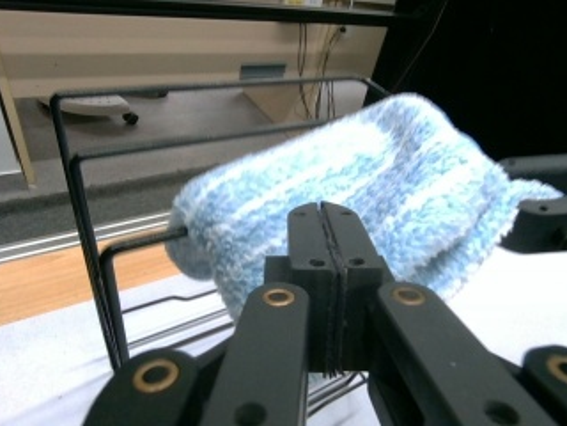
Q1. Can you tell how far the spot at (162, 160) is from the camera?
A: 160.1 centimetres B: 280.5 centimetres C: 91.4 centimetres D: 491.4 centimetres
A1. A

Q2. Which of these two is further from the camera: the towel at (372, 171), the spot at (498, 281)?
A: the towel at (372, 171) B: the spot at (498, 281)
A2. B

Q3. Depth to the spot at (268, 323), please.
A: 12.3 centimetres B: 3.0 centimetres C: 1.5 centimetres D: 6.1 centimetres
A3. D

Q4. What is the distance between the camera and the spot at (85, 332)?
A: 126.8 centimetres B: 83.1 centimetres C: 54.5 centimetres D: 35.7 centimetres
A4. D

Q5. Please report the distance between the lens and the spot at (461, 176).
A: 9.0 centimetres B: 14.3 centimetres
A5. B

